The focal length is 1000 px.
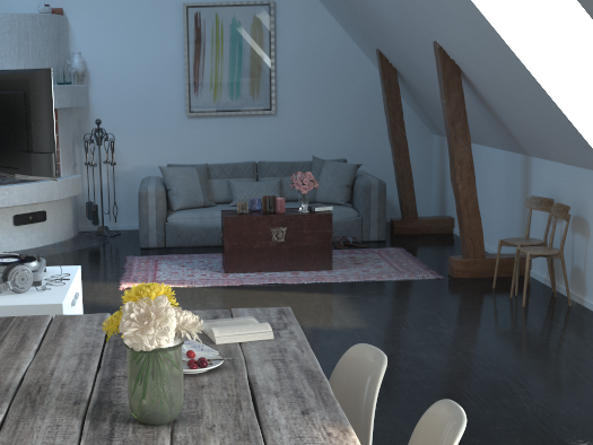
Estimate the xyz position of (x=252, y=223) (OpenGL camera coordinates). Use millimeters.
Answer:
(-372, -5, -8437)

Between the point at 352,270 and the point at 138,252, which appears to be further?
the point at 138,252

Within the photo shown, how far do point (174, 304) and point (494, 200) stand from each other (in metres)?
6.99

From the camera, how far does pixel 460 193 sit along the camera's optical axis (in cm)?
814

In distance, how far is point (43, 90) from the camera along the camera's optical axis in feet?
18.1

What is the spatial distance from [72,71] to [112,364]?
772 cm

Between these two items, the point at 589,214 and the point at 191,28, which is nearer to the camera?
the point at 589,214

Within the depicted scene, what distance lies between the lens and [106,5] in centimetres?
1060

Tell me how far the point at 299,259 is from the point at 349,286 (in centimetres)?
73

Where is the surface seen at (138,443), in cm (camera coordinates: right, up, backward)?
(-39, -54, -241)

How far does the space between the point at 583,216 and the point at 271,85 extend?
14.9ft

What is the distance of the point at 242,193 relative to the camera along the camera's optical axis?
33.4ft

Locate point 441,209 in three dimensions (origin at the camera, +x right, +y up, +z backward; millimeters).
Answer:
(1534, 133, -10971)

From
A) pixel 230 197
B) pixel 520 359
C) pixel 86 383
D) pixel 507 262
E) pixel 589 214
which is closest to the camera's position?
pixel 86 383

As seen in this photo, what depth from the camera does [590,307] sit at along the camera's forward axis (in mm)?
7137

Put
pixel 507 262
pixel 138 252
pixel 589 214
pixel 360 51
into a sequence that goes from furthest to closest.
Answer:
1. pixel 360 51
2. pixel 138 252
3. pixel 507 262
4. pixel 589 214

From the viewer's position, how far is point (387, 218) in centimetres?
1131

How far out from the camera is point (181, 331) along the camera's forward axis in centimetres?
251

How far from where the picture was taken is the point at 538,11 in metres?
6.53

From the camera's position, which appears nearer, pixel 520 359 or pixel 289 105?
pixel 520 359

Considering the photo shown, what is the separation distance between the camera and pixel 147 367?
248cm

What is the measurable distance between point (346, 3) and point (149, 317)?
7.77m

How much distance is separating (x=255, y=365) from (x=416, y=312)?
13.5ft
